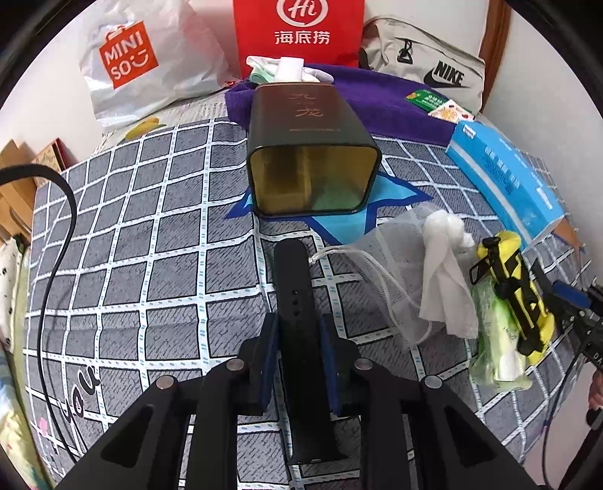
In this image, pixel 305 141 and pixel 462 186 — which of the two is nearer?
pixel 305 141

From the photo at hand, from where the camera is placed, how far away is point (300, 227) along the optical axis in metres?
0.161

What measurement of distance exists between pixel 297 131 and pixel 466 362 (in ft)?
0.590

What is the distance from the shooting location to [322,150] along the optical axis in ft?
0.385

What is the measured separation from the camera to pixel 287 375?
97 millimetres

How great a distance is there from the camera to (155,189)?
0.581 feet

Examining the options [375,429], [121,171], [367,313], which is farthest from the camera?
[121,171]

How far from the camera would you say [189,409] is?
0.198 feet

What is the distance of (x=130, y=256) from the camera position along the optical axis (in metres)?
0.146

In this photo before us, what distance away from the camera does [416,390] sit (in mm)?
63

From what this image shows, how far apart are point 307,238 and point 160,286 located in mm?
104

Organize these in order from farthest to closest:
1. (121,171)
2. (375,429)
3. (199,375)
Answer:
(121,171) > (199,375) > (375,429)

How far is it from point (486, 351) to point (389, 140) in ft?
0.754

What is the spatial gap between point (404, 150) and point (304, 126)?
155 millimetres

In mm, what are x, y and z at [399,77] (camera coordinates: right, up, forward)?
(196, 354, 307)

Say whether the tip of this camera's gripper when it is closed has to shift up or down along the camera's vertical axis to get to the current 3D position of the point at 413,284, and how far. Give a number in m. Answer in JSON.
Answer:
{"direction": "up", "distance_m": 0.020}

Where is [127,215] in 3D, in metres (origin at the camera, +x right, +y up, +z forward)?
(-0.153, 0.042, 0.164)

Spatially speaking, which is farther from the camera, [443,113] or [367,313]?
[443,113]

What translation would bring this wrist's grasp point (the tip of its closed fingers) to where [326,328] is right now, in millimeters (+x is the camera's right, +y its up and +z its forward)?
(13, 5, -30)

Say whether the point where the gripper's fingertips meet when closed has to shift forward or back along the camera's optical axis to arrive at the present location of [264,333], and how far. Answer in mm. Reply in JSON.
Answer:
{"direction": "back", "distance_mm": 34}

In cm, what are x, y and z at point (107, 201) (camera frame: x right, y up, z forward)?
(-19.7, 6.2, 17.3)

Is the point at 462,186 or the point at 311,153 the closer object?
the point at 311,153

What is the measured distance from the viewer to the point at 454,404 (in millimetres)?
49

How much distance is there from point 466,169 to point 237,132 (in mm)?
264

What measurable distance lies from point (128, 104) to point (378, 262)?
425 millimetres

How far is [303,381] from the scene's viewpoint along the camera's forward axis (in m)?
0.094

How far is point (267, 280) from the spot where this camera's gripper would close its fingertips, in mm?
30
